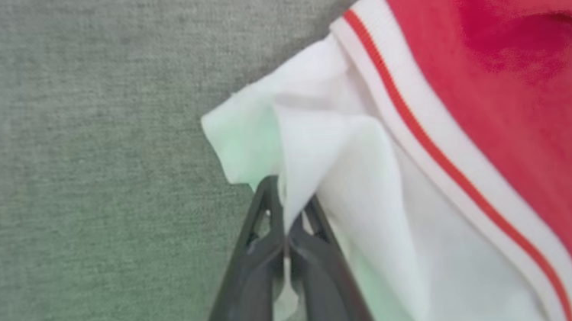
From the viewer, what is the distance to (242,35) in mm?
117

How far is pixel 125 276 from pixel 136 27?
77 millimetres

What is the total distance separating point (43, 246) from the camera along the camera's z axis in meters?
0.111

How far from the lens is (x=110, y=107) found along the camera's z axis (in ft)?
0.362

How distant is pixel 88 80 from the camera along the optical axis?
107mm

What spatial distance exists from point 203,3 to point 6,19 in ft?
0.178

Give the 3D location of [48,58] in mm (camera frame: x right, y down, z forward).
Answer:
(-67, -29, 103)

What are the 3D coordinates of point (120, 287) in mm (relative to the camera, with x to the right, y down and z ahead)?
(-52, 40, 120)

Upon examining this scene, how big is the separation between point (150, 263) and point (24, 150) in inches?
1.96

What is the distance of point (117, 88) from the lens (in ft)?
0.361

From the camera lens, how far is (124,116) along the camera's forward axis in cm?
11.2

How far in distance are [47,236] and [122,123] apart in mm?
39

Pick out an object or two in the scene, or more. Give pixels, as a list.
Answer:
- white sleeve (350, 171)

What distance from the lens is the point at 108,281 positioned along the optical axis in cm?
11.8

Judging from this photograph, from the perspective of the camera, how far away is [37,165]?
0.351 ft
